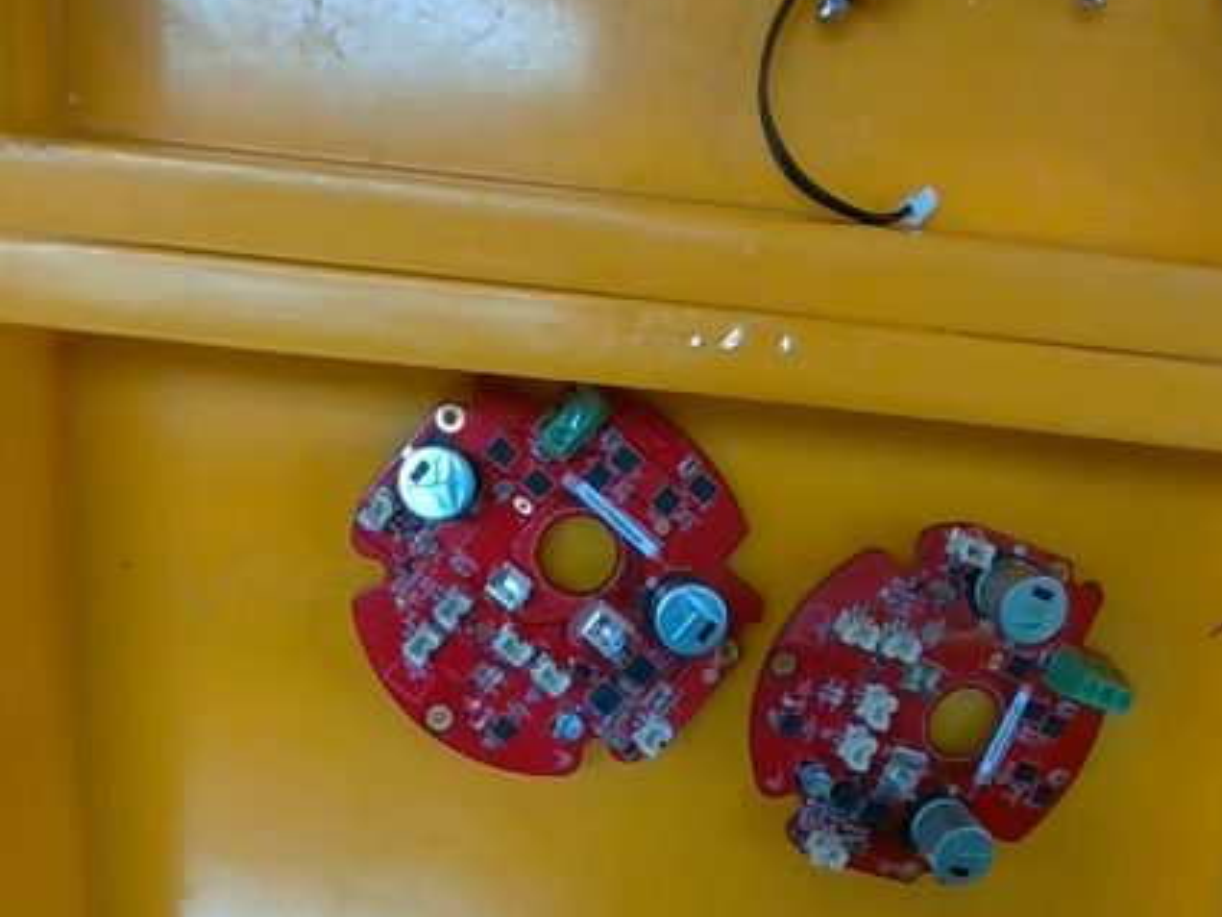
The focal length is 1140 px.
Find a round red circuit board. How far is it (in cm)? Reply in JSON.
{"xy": [462, 618], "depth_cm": 26.0}
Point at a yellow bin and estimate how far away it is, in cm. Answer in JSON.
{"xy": [289, 87], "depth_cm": 24.2}
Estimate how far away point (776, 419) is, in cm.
26.3
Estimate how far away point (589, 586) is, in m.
0.269
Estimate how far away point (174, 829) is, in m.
0.288
